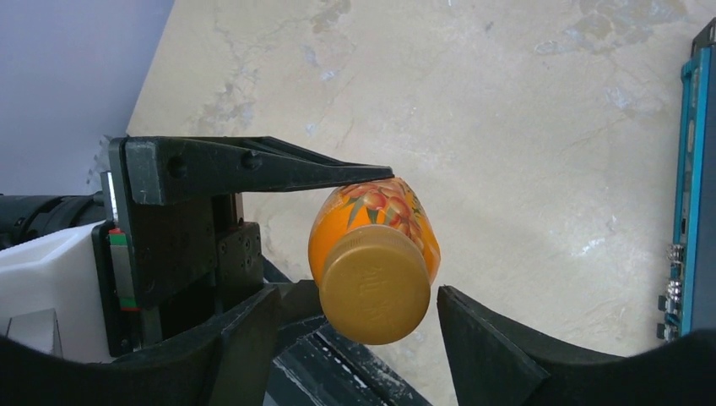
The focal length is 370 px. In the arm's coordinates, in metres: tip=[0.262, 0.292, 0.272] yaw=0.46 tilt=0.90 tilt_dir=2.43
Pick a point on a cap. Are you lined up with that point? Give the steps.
Cap: pixel (374, 289)
Spot straight below the gripper: (358, 297)
Error right in the picture ≈ 0.014 m
Error up in the picture ≈ 0.006 m
Picture right, in the arm's axes = (cos(yaw), sin(yaw)) = (cos(0.46), sin(0.46)) = (0.896, 0.444)
Picture up, in the arm's axes = (-sin(yaw), cos(yaw)) = (-0.444, 0.896)
Move = error right × picture right + error up × picture up = 0.014 × (0.896, 0.444) + 0.006 × (-0.444, 0.896) = (0.010, 0.012) m
New position = tip + move = (0.262, 0.292) + (0.010, 0.012) = (0.272, 0.304) m
Length of the move = √(0.010² + 0.012²) = 0.016 m
Lined up (within 0.02 m)? 0.016 < 0.02, so yes
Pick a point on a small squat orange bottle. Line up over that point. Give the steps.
Small squat orange bottle: pixel (374, 249)
Spot straight below the gripper: (358, 297)
Error right in the picture ≈ 0.016 m
Error up in the picture ≈ 0.020 m
Picture right, in the arm's axes = (cos(yaw), sin(yaw)) = (cos(0.46), sin(0.46)) = (0.896, 0.444)
Picture up, in the arm's axes = (-sin(yaw), cos(yaw)) = (-0.444, 0.896)
Move = error right × picture right + error up × picture up = 0.016 × (0.896, 0.444) + 0.020 × (-0.444, 0.896) = (0.005, 0.025) m
New position = tip + move = (0.262, 0.292) + (0.005, 0.025) = (0.267, 0.317) m
Length of the move = √(0.005² + 0.025²) = 0.025 m
Already lined up (within 0.02 m)? 0.025 ≥ 0.02, so no
